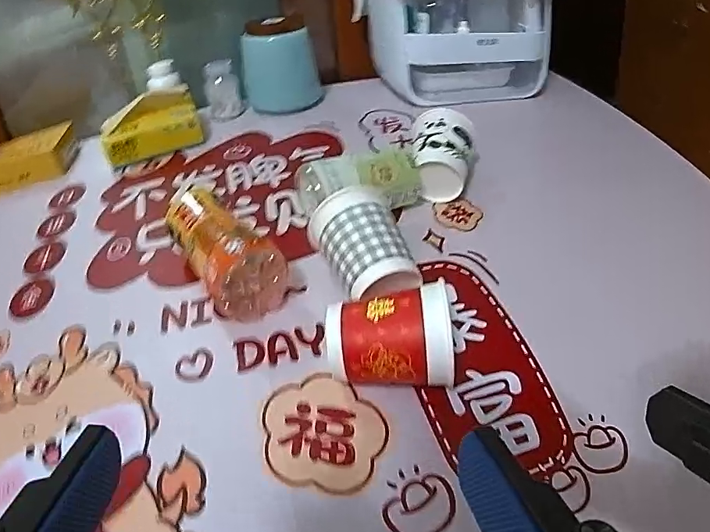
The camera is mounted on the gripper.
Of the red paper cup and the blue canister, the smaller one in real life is the red paper cup.
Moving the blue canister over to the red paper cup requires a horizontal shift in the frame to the right.
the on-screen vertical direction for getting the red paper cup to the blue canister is up
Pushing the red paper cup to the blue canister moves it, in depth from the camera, farther
